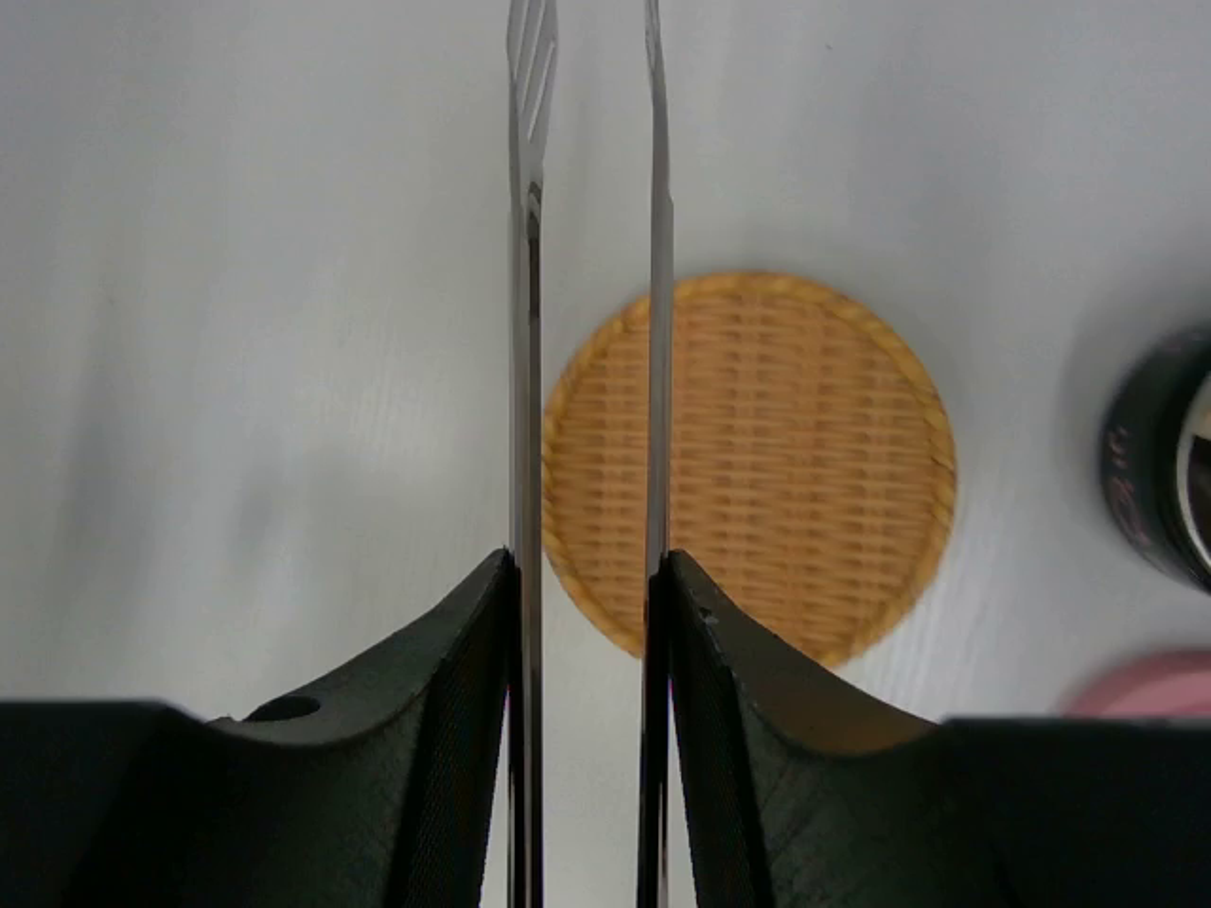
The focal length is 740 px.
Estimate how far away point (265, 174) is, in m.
0.363
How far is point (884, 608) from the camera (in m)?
0.310
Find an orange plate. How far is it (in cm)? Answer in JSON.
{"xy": [757, 466], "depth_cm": 32.8}
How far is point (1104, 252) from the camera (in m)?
0.306
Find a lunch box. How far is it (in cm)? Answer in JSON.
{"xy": [1162, 454], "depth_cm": 26.0}
